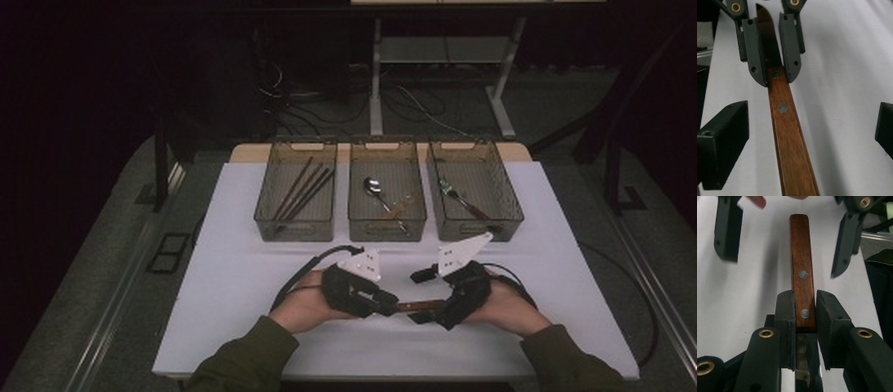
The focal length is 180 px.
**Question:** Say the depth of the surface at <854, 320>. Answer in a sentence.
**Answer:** The surface at <854, 320> sits about 0.180 meters away.

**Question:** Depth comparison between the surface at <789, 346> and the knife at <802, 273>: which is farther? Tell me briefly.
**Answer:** Probably the knife at <802, 273>.

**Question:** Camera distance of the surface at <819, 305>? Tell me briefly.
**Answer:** Depth: 0.088 meters.

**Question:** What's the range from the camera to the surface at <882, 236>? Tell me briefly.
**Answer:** Maybe 1.199 meters.

